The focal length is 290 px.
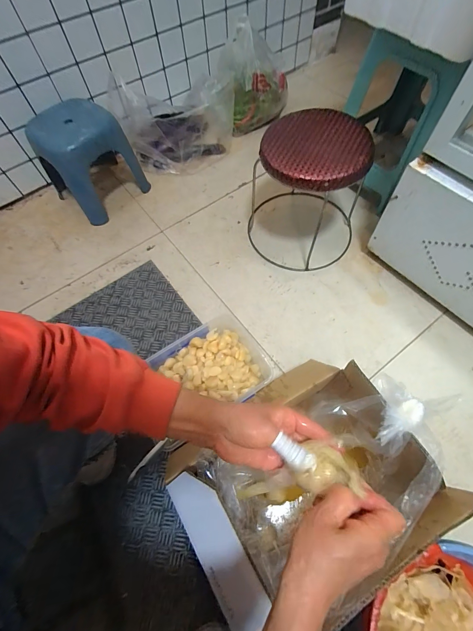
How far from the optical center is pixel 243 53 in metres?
1.150

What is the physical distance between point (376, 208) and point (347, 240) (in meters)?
0.170

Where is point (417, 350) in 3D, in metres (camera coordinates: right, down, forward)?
(0.503, 0.097, 0.815)

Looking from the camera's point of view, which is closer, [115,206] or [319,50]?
[115,206]

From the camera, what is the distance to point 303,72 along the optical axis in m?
1.463

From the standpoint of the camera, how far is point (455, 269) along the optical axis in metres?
0.721

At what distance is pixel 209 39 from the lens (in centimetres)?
108.6

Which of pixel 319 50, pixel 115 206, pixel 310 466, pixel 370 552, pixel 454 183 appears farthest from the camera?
pixel 319 50

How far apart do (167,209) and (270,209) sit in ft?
1.251

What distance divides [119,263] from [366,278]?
80.3cm

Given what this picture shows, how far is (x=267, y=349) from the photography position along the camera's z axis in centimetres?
83.3

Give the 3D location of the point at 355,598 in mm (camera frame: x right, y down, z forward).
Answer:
(142, 339, 351)

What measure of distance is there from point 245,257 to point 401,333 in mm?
522

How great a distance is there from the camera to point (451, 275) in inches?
29.10

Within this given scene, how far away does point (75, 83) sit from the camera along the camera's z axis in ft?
3.041

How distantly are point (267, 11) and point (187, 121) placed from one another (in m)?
0.595

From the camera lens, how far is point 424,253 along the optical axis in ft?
2.518

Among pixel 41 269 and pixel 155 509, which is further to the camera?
pixel 41 269

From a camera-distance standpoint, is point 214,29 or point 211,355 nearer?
point 211,355

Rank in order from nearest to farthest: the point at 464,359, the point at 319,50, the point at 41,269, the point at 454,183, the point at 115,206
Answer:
the point at 454,183 → the point at 464,359 → the point at 41,269 → the point at 115,206 → the point at 319,50

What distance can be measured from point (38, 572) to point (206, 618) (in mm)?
348

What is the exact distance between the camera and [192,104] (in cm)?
106.7

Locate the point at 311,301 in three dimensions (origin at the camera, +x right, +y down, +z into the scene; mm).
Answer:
(226, -44, 889)
